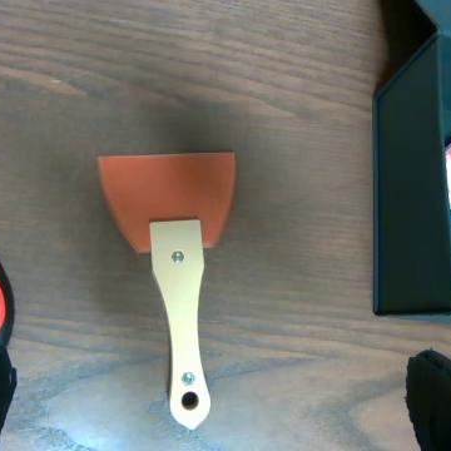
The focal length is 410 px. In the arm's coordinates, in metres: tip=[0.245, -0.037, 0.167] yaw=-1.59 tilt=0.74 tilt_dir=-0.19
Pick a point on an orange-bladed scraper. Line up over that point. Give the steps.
Orange-bladed scraper: pixel (168, 192)
Going straight down, the gripper lands at: (167, 351)
Error right in the image: about -0.004 m
Error up in the image: about 0.105 m
Image right, in the arm's axes = (cos(yaw), sin(yaw)) = (cos(-1.59), sin(-1.59)) = (-0.019, -1.000)
Image up, in the arm's axes = (-sin(yaw), cos(yaw)) = (1.000, -0.019)
Move = error right * image right + error up * image up = -0.004 * (-0.019, -1.000) + 0.105 * (1.000, -0.019) = (0.105, 0.002) m
New position = tip + move = (0.245, -0.037) + (0.105, 0.002) = (0.350, -0.035) m
Distance to move = sqrt(0.105^2 + 0.002^2) = 0.105 m
Lined up before moving (within 0.02 m)? 0.105 >= 0.02, so no
